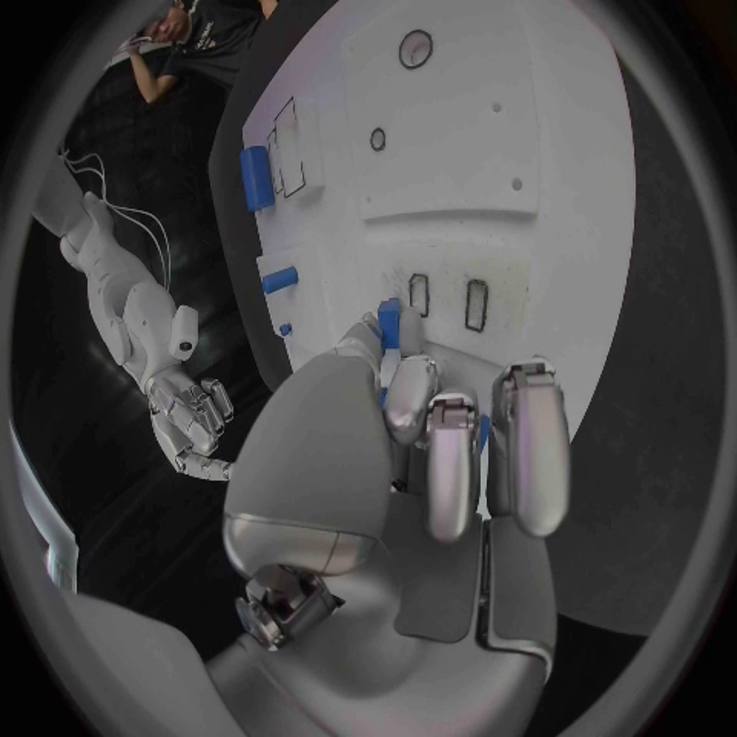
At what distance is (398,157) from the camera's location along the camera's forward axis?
0.10 meters

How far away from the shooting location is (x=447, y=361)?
5.55 inches

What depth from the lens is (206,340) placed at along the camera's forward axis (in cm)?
75.5

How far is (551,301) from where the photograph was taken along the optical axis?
8.3 centimetres

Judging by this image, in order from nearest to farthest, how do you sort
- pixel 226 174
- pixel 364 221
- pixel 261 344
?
pixel 364 221 < pixel 226 174 < pixel 261 344

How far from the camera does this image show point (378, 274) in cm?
14.2

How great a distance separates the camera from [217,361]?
2.677ft

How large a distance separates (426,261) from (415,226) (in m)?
0.02

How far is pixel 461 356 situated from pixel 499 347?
30 mm

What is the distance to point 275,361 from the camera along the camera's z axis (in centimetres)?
38.0

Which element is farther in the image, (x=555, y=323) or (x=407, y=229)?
(x=407, y=229)

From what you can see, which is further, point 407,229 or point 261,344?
point 261,344

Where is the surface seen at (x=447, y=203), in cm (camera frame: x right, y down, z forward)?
(4.0, -7.1, 9.4)

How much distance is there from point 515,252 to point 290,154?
0.594 ft

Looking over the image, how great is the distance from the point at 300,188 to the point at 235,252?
0.29 metres

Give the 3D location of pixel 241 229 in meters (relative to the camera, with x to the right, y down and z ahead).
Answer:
(-0.218, -0.190, 0.282)

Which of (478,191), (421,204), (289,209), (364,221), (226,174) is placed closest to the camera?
(478,191)

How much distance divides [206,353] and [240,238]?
70.5 cm

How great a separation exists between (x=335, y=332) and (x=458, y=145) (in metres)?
0.17

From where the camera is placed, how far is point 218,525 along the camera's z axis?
499 millimetres

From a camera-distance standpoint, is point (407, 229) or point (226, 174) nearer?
point (407, 229)

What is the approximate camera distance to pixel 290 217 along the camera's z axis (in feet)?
0.63

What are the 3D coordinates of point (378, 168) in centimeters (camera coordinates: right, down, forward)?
(0.4, -10.3, 10.9)
